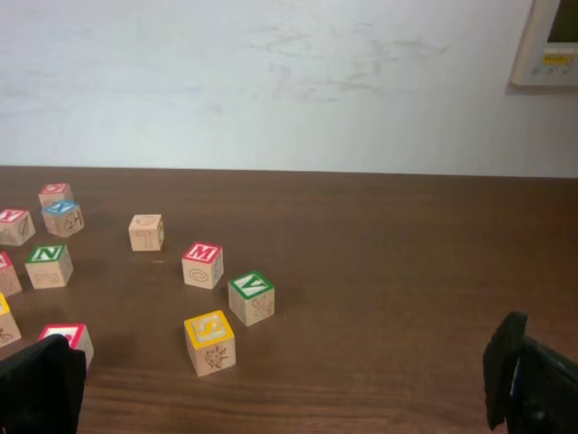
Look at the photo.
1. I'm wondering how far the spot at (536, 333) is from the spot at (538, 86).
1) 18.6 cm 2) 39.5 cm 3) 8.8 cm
2
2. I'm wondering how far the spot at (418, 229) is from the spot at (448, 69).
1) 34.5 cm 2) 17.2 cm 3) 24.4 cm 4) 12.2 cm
3
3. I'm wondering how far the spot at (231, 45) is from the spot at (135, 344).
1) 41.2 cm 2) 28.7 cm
1
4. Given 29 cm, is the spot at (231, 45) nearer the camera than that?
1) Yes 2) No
2
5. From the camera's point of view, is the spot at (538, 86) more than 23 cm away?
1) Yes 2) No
1
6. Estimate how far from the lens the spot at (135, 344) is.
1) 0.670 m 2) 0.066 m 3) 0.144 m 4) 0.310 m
4
